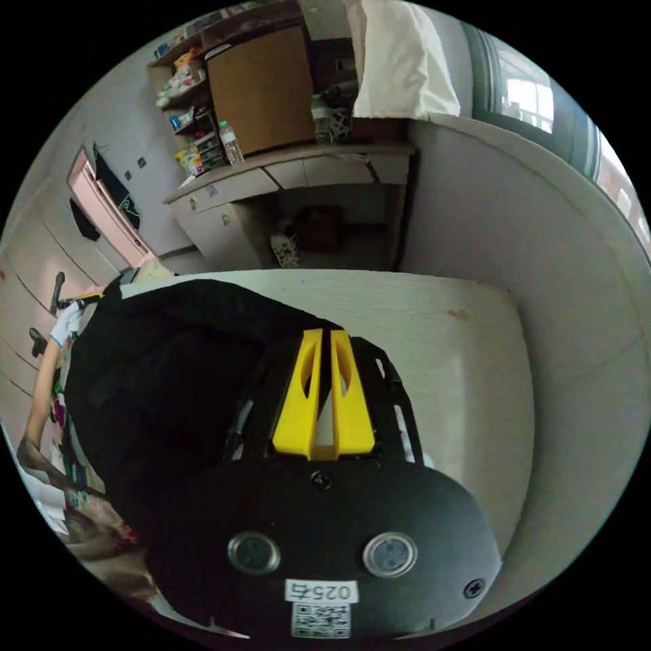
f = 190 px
what is distance of the spot at pixel (456, 427) to the camera
In inches, please.

6.3 in

Depth check: is the spot at pixel (341, 298) in front of the spot at pixel (186, 191) from the camera's point of view? Reply YES or NO.

YES

How far back from the spot at pixel (460, 348) is the spot at pixel (372, 257) along the optical axis, in inches?

47.8 in

I need to know if the spot at pixel (367, 424) is closer than 6 in to the camera. Reply YES or NO.

YES

Find the distance between the spot at pixel (282, 220) and the camera. In inches, please.

56.7 in

I want to know how far the spot at pixel (341, 298) is from the spot at pixel (460, 348). In inches, please.

6.4 in

How far is the spot at pixel (186, 191) from the spot at pixel (456, 427), in inches?

56.9 in

